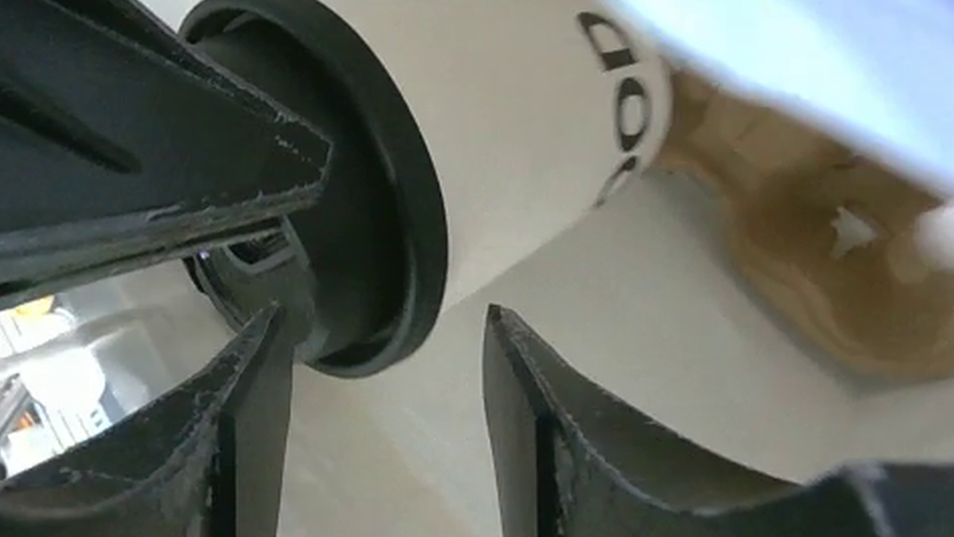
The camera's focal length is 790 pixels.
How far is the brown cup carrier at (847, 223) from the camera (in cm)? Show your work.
Physical span ≈ 6.5 cm
Edge pixels: (786, 318), (883, 168)
Span in the image = sqrt((883 - 786)^2 + (318 - 168)^2) = 179 px
Distance from the camera = focal length * physical span / span in the image = 790 * 6.5 / 179 = 28.7 cm
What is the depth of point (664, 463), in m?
0.077
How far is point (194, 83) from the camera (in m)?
0.131
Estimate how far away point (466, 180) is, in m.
0.156
